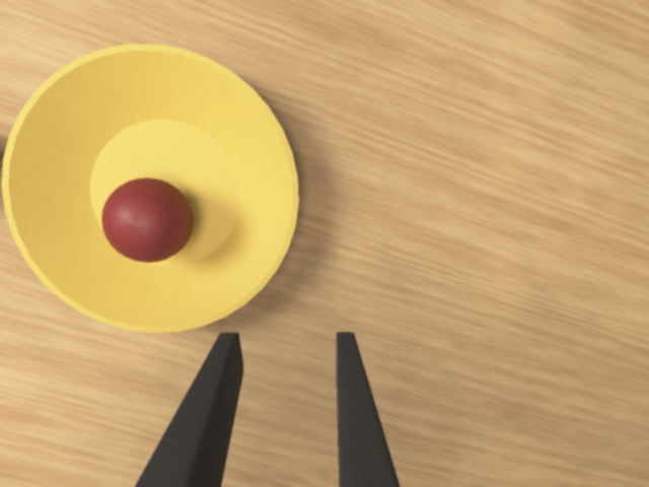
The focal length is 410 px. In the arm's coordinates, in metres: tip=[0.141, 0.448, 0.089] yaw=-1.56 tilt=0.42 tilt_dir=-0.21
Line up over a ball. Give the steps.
Ball: pixel (147, 220)
Where the gripper would land: (287, 260)
Gap right in the picture ≈ -0.064 m
Gap up in the picture ≈ 0.028 m
Picture right, in the arm's axes = (cos(yaw), sin(yaw)) = (cos(-1.56), sin(-1.56)) = (0.011, -1.000)
Picture up, in the arm's axes = (-sin(yaw), cos(yaw)) = (1.000, 0.011)
Move = gap right × picture right + gap up × picture up = -0.064 × (0.011, -1.000) + 0.028 × (1.000, 0.011) = (0.027, 0.064) m
New position = tip + move = (0.141, 0.448) + (0.027, 0.064) = (0.168, 0.512) m
Length of the move = √(0.027² + 0.064²) = 0.069 m
Already lined up (within 0.02 m)? 0.069 ≥ 0.02, so no
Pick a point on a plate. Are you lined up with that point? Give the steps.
Plate: pixel (168, 139)
Where the gripper would land: (287, 260)
Gap right in the picture ≈ -0.063 m
Gap up in the picture ≈ 0.070 m
Picture right, in the arm's axes = (cos(yaw), sin(yaw)) = (cos(-1.56), sin(-1.56)) = (0.011, -1.000)
Picture up, in the arm's axes = (-sin(yaw), cos(yaw)) = (1.000, 0.011)
Move = gap right × picture right + gap up × picture up = -0.063 × (0.011, -1.000) + 0.070 × (1.000, 0.011) = (0.069, 0.064) m
New position = tip + move = (0.141, 0.448) + (0.069, 0.064) = (0.210, 0.512) m
Length of the move = √(0.069² + 0.064²) = 0.094 m
Lined up (within 0.02 m)? 0.094 ≥ 0.02, so no
